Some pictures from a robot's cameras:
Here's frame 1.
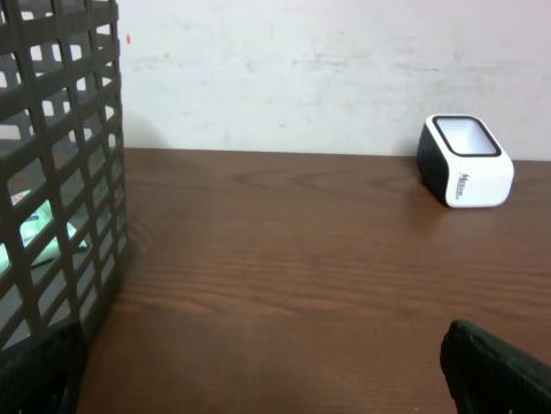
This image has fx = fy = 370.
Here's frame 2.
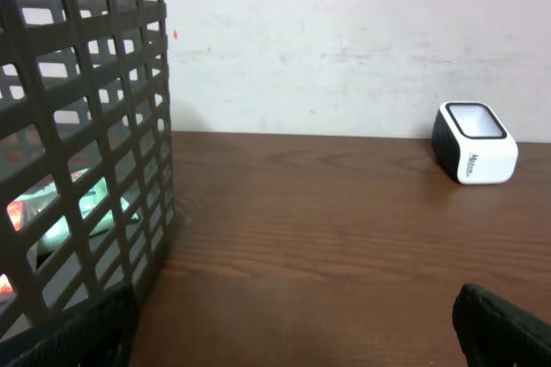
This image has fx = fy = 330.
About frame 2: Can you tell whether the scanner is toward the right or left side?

Right.

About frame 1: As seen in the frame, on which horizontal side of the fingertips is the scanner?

Right.

